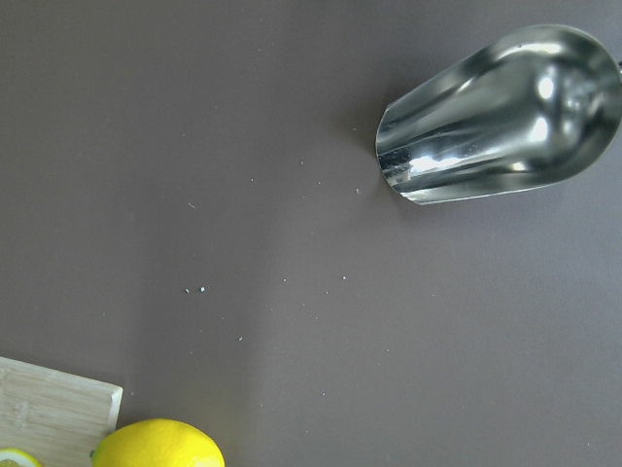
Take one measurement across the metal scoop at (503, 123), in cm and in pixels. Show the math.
True size ≈ 9.6 cm
Edge pixels: (468, 57), (537, 187)
Apparent size = √((537 - 468)² + (187 - 57)²) = 147 px
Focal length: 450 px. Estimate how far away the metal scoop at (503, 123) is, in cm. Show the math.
Depth = focal length × true size / apparent size = 450 × 9.6 / 147 = 29.4 cm
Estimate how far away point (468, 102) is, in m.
0.292
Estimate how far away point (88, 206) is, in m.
0.325
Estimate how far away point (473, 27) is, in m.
0.314
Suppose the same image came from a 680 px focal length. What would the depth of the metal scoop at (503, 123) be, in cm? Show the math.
Depth = focal length × true size / apparent size = 680 × 9.6 / 147 = 44.4 cm
